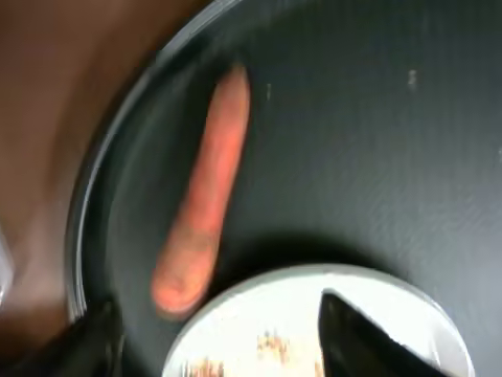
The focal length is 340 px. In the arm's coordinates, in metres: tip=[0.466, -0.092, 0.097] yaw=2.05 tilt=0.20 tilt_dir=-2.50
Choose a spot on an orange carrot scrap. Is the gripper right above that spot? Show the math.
Orange carrot scrap: pixel (206, 189)
Where the gripper would land: (227, 212)
Offset right in the image ≈ -0.011 m
Offset up in the image ≈ 0.014 m
Image right, in the arm's axes = (cos(yaw), sin(yaw)) = (cos(2.05), sin(2.05)) = (-0.461, 0.887)
Image up, in the arm's axes = (-sin(yaw), cos(yaw)) = (-0.887, -0.461)
Move = offset right · image right + offset up · image up = -0.011 · (-0.461, 0.887) + 0.014 · (-0.887, -0.461) = (-0.007, -0.016) m
New position = tip + move = (0.466, -0.092) + (-0.007, -0.016) = (0.459, -0.108) m
Length of the move = √((-0.007)² + (-0.016)²) = 0.017 m
Lined up (within 0.02 m)? 0.017 < 0.02, so yes
